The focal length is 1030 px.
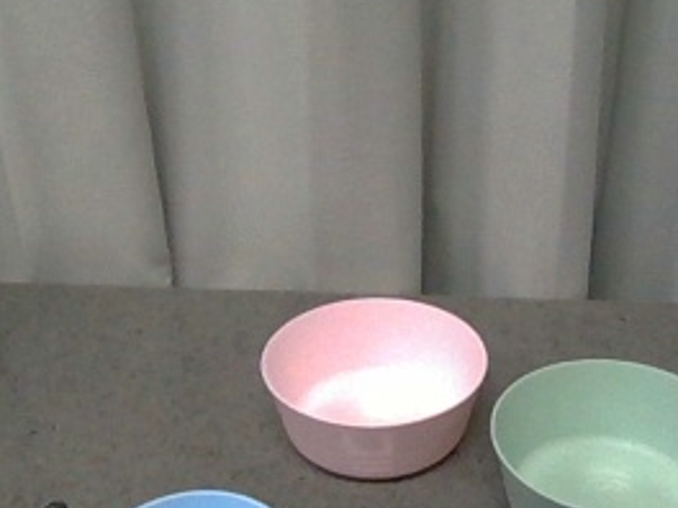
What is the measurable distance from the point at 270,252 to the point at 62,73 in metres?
0.174

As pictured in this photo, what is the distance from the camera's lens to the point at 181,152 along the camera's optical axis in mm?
676

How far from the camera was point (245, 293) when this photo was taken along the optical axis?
690mm

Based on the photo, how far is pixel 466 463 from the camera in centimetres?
52.8

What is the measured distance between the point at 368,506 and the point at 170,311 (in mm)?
227

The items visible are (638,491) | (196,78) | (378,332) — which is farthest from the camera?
(196,78)

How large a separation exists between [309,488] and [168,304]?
0.211 m

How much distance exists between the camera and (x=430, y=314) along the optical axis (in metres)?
0.577

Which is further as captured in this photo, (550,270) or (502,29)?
(550,270)

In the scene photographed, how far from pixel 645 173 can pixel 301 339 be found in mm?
263

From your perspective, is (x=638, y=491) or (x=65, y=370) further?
(x=65, y=370)

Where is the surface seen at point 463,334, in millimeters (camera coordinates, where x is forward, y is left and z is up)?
(557, -69, -44)

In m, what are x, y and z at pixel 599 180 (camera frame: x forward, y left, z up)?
(0.668, -0.172, 0.048)

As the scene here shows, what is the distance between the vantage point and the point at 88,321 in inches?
26.27

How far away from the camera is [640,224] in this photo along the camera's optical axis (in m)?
0.684

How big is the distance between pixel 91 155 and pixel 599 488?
0.373 m

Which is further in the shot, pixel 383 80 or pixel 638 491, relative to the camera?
pixel 383 80

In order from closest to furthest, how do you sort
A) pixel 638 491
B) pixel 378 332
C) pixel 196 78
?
pixel 638 491 < pixel 378 332 < pixel 196 78

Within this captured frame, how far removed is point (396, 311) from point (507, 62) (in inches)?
6.55

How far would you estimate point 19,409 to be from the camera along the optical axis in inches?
23.08

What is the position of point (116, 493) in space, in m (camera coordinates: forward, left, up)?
(0.521, 0.112, -0.122)

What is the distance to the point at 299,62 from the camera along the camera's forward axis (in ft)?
2.018

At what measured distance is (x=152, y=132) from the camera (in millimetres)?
672
